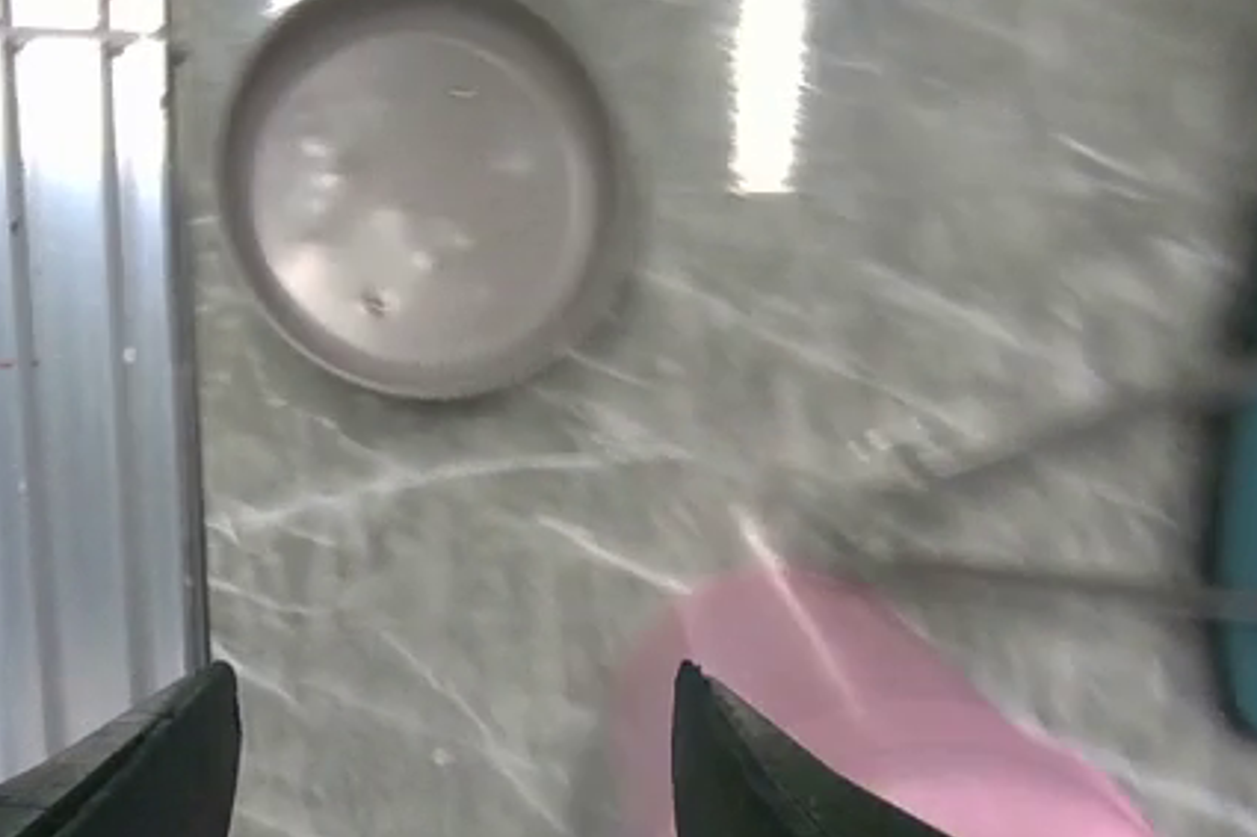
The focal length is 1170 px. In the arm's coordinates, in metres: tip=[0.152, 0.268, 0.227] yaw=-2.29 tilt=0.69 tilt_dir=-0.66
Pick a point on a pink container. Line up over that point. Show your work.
Pink container: at (971, 773)
Going straight down, the gripper lands at: (513, 488)
Offset right in the picture ≈ 0.087 m
Offset up in the picture ≈ -0.029 m
Picture right, in the arm's axes = (cos(yaw), sin(yaw)) = (cos(-2.29), sin(-2.29)) = (-0.659, -0.752)
Picture up, in the arm's axes = (-sin(yaw), cos(yaw)) = (0.752, -0.659)
Move = offset right × picture right + offset up × picture up = 0.087 × (-0.659, -0.752) + (-0.029) × (0.752, -0.659) = (-0.079, -0.046) m
Goal = tip + move = (0.152, 0.268) + (-0.079, -0.046) = (0.073, 0.222) m
Length of the move = √((-0.079)² + (-0.046)²) = 0.091 m
Already lined up (within 0.02 m)? 0.091 ≥ 0.02, so no
